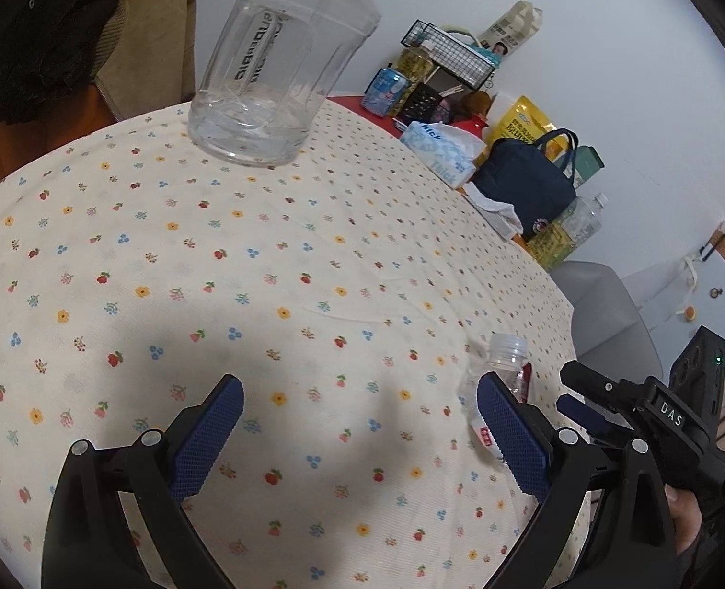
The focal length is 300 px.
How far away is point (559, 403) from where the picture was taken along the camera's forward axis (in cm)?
21.9

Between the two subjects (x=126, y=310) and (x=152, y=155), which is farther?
(x=152, y=155)

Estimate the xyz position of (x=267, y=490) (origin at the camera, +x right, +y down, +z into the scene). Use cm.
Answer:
(-4.1, 8.5, 10.2)

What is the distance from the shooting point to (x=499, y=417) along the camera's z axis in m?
0.089

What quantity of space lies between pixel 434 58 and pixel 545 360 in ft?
2.523

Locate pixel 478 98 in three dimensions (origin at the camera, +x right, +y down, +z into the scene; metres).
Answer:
(0.343, -0.573, 0.678)

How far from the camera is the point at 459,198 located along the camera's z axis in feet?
1.572

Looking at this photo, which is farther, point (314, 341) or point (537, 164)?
point (537, 164)

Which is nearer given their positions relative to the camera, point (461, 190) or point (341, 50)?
point (341, 50)

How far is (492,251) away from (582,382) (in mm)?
301

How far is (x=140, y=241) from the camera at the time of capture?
0.132 meters

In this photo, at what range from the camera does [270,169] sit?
23.7 centimetres

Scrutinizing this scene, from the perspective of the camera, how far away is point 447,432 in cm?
17.5

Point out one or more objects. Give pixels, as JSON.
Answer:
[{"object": "bottle", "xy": [498, 366]}, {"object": "large clear jug", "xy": [273, 74]}]

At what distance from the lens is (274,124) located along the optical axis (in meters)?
0.211

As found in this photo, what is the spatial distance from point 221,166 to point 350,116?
33.4cm

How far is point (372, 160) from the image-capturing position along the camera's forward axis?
36.8 cm

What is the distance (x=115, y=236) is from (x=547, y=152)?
2.870ft
